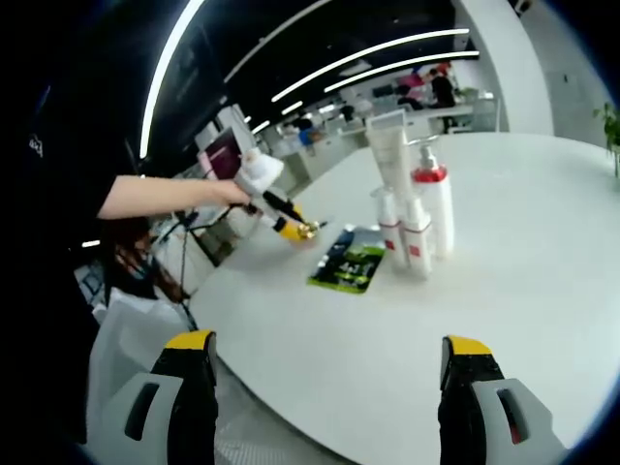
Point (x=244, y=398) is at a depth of 20.5 centimeters.
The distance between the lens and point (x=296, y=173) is 340.8 centimeters.
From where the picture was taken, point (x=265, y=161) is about 32.8 centimeters away.
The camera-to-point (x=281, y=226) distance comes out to 40.2 centimeters.
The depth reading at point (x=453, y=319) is 18.1 centimeters.
